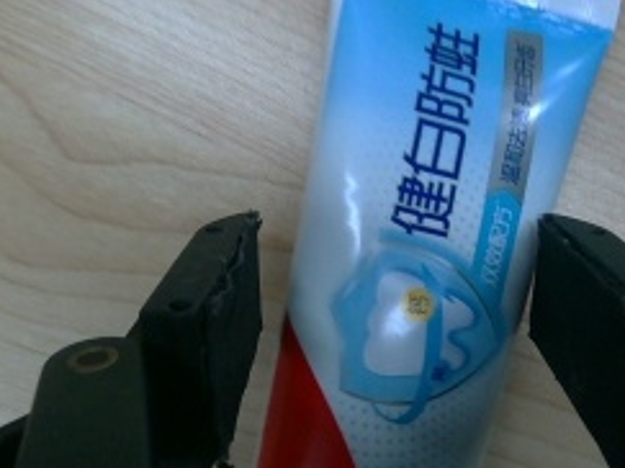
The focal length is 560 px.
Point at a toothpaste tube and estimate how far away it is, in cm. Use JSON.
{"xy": [471, 37], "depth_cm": 10.5}
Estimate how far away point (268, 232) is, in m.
0.119
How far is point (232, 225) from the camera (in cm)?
8.9
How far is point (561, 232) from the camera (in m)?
0.086
